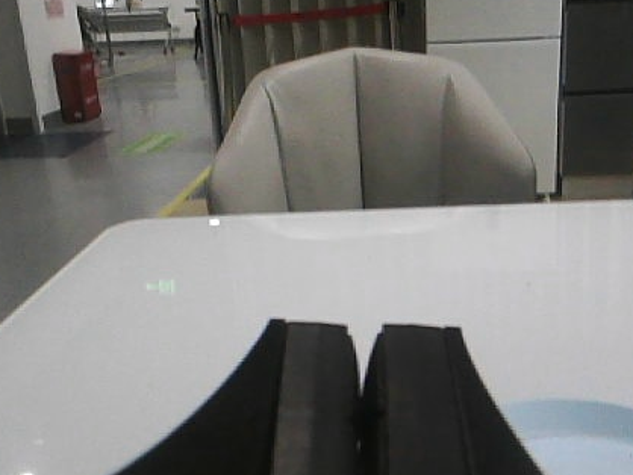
By my estimate, the point at (109, 418) is 20.4 inches from the camera.
Between the point at (364, 111) and the point at (601, 386), the one closer to the camera is the point at (601, 386).
Comparing how far the point at (227, 200) and the point at (521, 245) are from the camera, the farther is the point at (227, 200).
Along the camera's viewing axis, the point at (88, 403) is 21.2 inches out.
